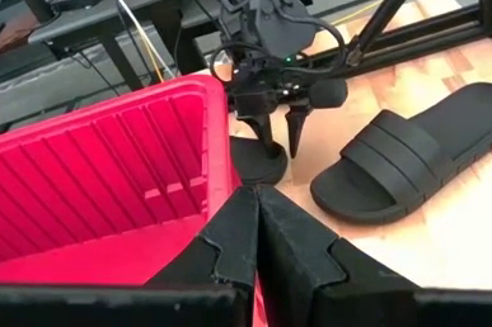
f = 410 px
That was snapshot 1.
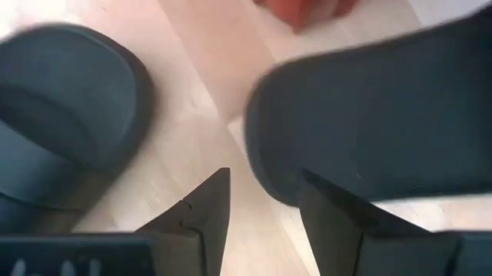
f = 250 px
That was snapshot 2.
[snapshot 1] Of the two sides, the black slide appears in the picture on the right.
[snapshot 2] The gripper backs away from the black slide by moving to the right.
